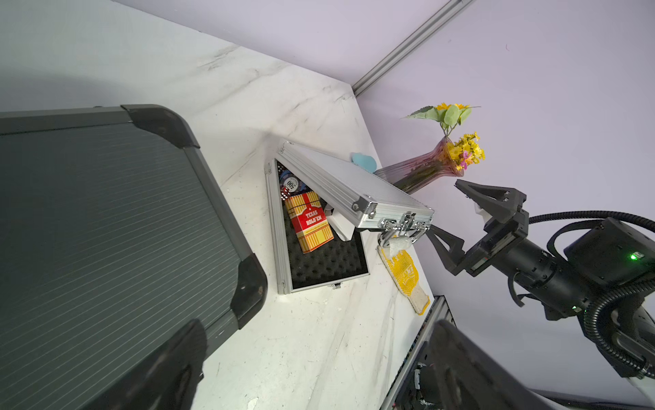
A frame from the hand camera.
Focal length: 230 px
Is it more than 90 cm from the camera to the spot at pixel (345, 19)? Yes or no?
no
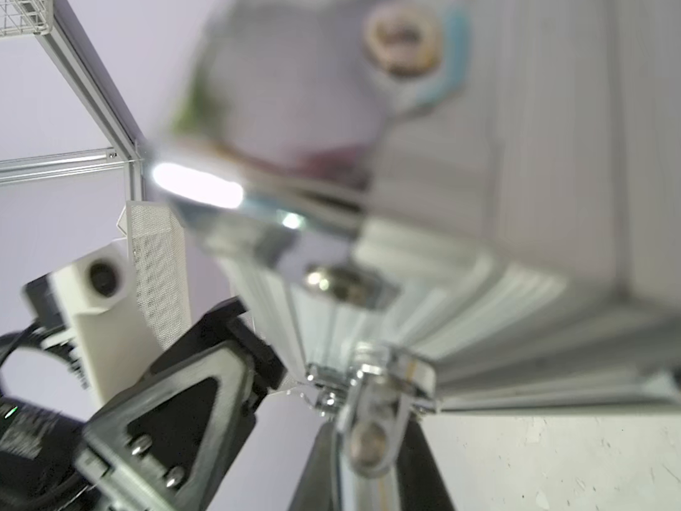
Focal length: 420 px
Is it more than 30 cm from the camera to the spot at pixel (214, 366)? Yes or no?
no
